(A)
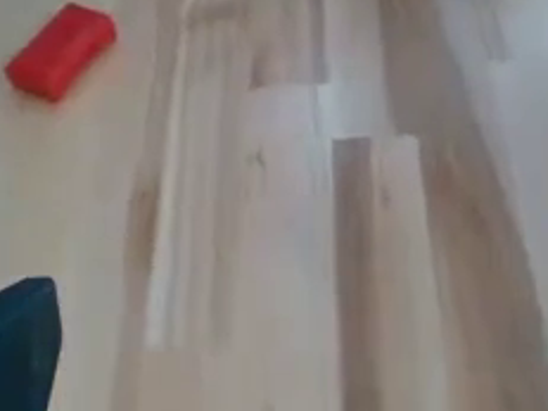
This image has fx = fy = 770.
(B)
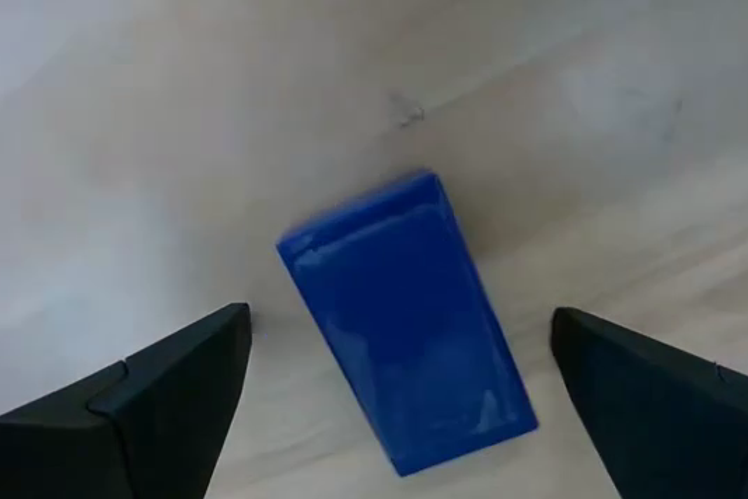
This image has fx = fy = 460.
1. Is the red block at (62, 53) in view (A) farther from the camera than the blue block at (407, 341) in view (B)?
yes
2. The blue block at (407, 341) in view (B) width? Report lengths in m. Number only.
0.032
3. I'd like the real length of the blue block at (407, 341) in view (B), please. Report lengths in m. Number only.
0.059
